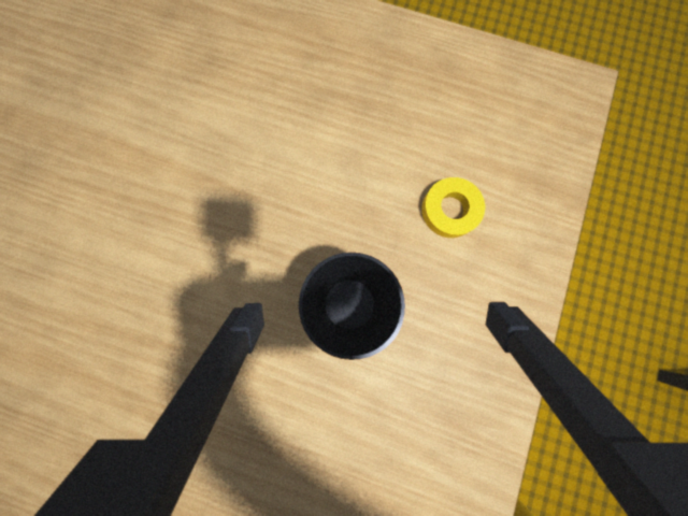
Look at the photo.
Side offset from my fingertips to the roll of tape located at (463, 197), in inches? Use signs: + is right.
+4.7
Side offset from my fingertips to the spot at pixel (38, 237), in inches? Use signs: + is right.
-14.8
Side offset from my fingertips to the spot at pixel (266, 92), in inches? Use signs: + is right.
-4.6
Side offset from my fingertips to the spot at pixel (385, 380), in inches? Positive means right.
+1.1
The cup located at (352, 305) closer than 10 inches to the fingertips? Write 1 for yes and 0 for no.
1
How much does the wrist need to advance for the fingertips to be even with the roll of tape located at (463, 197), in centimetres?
23.8
